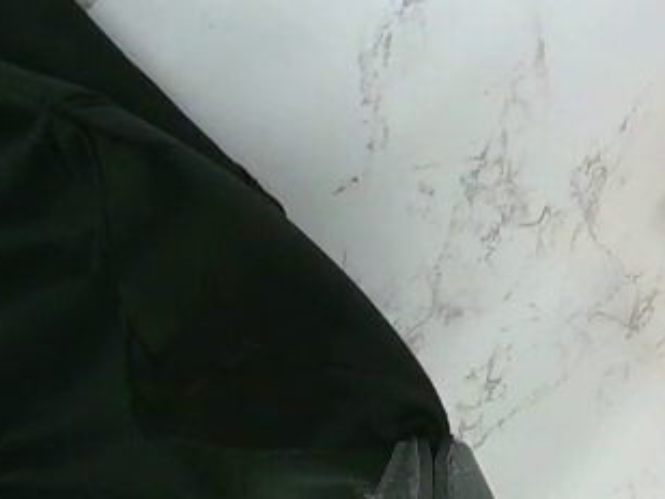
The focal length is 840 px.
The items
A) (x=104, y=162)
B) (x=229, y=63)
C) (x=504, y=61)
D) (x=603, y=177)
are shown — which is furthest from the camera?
(x=603, y=177)

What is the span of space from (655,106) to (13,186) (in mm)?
234

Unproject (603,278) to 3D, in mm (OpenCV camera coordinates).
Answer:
(111, 12, 334)

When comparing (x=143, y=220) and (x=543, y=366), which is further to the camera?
(x=543, y=366)

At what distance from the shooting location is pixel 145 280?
24.8 cm

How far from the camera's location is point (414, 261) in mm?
298

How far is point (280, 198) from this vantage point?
27.4 cm

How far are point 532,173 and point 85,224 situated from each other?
15.8 centimetres

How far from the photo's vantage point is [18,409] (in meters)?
0.241

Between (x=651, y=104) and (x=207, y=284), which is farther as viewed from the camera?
(x=651, y=104)

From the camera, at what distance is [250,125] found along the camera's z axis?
0.874 ft

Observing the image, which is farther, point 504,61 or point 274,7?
point 504,61

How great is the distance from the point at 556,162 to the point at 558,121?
0.049 feet

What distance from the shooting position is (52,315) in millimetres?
243

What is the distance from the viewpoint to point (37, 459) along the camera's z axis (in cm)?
24.4

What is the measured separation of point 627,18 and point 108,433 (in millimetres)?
234

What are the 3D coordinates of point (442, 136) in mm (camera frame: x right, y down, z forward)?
(38, -38, 293)

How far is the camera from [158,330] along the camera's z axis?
9.81 inches

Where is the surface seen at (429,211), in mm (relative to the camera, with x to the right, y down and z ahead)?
(34, -13, 297)

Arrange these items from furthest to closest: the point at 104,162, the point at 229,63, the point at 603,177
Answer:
the point at 603,177 > the point at 229,63 > the point at 104,162

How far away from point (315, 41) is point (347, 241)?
0.064 meters

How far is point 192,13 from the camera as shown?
0.835 ft

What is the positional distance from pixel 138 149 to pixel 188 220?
0.074ft
